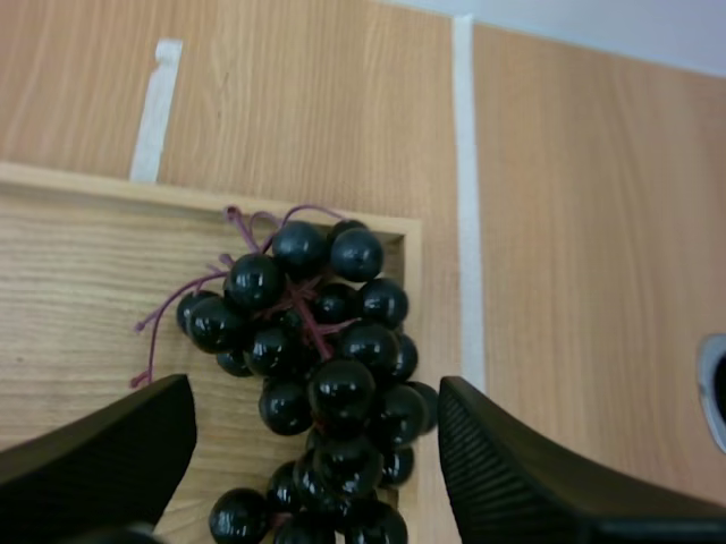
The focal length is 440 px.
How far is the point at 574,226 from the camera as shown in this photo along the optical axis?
0.822ft

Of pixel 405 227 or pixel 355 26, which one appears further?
pixel 355 26

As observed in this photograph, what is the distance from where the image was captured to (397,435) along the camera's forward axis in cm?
13.8

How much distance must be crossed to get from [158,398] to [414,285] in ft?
0.399

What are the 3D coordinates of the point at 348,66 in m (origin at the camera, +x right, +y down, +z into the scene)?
(-0.010, -0.118, 0.245)

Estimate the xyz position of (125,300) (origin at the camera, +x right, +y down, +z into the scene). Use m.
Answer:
(-0.100, 0.010, 0.181)

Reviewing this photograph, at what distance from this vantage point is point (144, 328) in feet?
0.591

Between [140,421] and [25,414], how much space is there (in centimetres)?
11.1

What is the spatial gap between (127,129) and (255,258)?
111mm

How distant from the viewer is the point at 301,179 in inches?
8.71

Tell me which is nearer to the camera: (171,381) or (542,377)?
(171,381)

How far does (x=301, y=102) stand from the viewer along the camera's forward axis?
0.232 metres

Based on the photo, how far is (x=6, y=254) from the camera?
0.577ft

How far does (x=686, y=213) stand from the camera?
0.271 m

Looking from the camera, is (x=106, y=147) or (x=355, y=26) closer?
(x=106, y=147)

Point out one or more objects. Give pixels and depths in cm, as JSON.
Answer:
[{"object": "wooden tray", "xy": [81, 265], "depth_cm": 18.1}]

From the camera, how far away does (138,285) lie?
0.603ft

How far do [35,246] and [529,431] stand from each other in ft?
0.646
